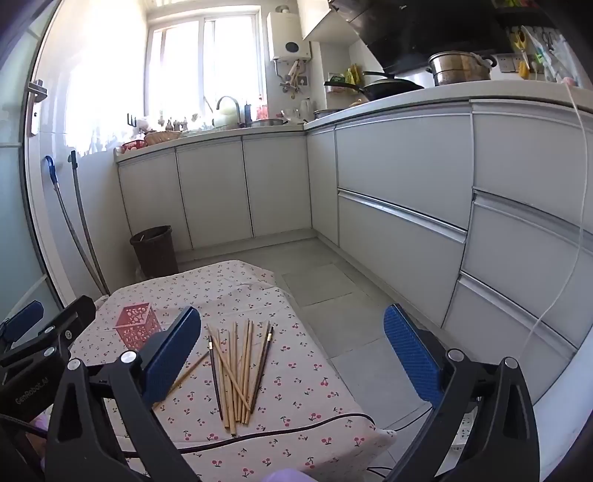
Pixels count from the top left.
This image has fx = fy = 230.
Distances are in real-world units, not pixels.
point-to-point distance the point at (466, 264)–the point at (400, 181):
339 millimeters
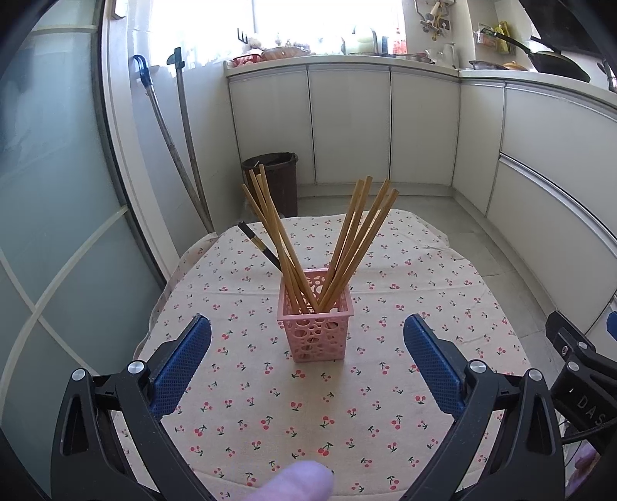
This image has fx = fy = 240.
point-to-point distance the point at (202, 375)–the point at (150, 242):
275 millimeters
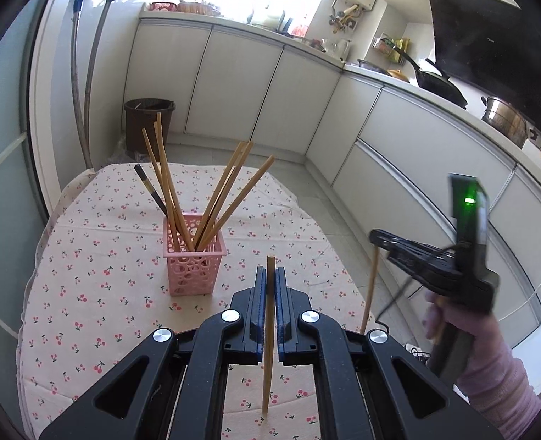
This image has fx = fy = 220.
point-to-point distance the point at (240, 157)–the point at (369, 82):
1025 millimeters
